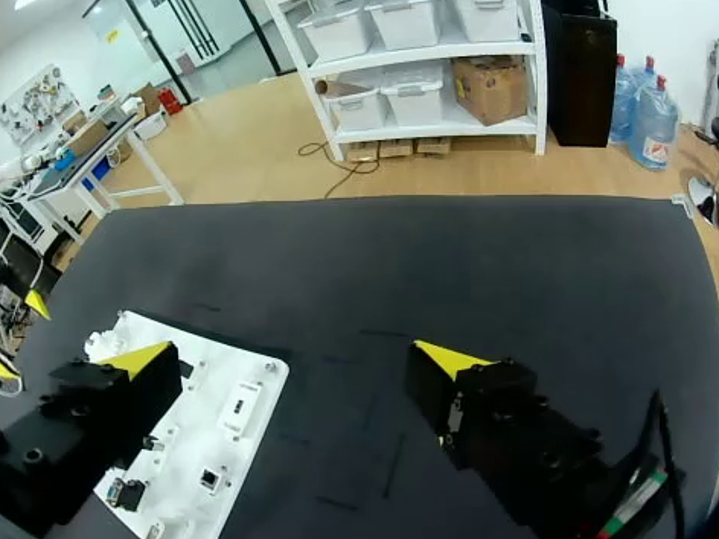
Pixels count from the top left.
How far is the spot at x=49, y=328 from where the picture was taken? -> ~0.4 m
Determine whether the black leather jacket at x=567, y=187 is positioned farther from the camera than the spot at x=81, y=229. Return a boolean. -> The camera can't see the black leather jacket from here.
